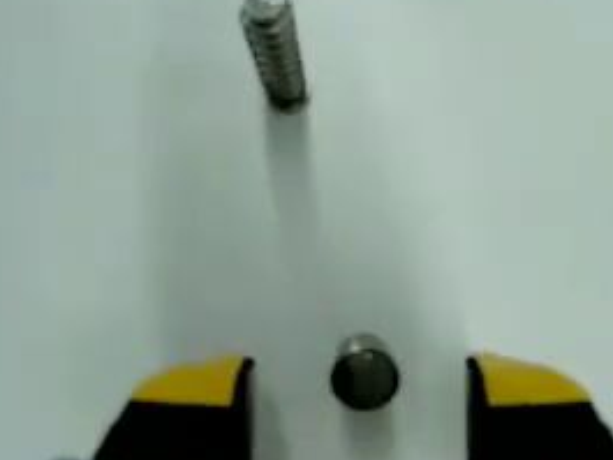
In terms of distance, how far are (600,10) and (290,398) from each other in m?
0.204

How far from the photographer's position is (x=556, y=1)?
0.569ft

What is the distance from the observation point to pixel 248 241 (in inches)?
6.57

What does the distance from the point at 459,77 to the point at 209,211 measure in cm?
10.5

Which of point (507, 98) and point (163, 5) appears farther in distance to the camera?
point (163, 5)

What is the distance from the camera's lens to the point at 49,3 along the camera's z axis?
198 mm

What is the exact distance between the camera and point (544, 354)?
0.150 metres

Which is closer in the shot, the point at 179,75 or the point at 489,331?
the point at 489,331

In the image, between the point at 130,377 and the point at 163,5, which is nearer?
the point at 130,377

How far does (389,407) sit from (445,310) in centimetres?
3.8

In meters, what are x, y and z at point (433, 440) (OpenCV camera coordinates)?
(0.040, 0.072, 0.149)

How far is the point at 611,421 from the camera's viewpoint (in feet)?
0.466

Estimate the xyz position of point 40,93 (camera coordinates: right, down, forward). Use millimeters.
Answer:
(-120, -54, 187)

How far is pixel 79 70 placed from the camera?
0.187 m

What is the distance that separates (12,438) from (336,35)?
0.697ft

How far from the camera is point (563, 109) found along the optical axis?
165 millimetres

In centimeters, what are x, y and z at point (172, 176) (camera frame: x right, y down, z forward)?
(-4.9, -1.8, 17.4)

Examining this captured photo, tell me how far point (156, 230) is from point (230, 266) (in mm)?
31

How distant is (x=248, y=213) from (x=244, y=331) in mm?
41

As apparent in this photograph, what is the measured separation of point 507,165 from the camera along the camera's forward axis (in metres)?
0.163

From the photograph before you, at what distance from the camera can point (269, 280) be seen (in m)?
0.164
